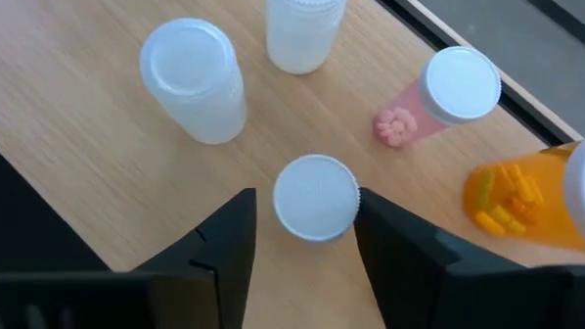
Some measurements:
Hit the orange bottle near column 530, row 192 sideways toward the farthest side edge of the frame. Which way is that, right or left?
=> left
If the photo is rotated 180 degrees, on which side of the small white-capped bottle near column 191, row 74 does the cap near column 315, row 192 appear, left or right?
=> left
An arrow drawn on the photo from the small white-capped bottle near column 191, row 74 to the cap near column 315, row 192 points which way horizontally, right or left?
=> right
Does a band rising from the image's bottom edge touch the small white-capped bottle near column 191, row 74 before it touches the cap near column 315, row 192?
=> no
